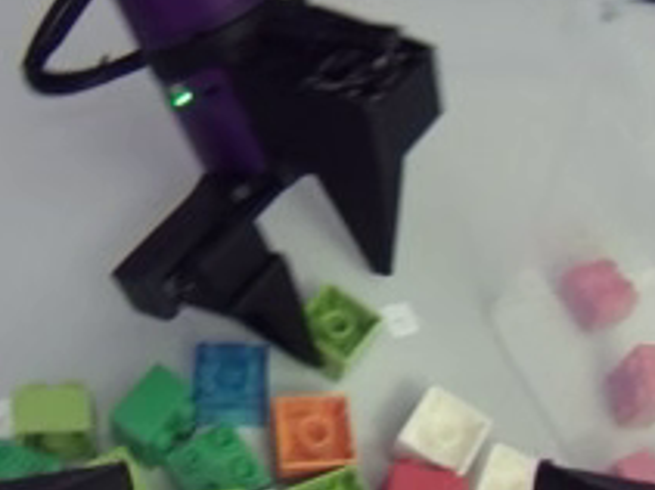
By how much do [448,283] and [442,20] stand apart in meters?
0.267

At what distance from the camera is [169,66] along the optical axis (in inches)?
9.35

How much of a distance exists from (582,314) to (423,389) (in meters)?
0.086

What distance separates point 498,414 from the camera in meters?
0.325

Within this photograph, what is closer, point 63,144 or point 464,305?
point 464,305

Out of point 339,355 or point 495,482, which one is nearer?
point 495,482

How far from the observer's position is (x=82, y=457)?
276mm

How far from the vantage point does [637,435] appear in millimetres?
258

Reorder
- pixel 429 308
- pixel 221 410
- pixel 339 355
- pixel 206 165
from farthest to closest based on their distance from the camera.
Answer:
pixel 429 308
pixel 339 355
pixel 221 410
pixel 206 165

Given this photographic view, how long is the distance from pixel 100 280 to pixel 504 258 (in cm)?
21.8

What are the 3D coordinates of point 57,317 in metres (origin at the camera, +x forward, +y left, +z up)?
(0.320, 0.129, -0.033)

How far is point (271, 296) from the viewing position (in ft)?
0.925

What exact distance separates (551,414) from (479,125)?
0.705ft

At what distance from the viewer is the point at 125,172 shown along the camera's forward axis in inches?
15.19

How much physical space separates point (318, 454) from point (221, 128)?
5.36 inches

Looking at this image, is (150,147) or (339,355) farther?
(150,147)

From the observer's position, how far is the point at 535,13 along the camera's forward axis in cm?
58.5

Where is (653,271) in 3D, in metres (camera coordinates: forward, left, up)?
(0.231, -0.115, -0.008)

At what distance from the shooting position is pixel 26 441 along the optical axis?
0.853ft

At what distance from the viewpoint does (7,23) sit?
18.24 inches

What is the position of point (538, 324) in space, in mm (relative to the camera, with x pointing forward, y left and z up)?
(317, -98, -36)

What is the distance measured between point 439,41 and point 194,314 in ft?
1.005

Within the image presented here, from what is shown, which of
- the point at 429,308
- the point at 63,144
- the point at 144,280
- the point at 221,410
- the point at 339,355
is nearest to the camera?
the point at 144,280
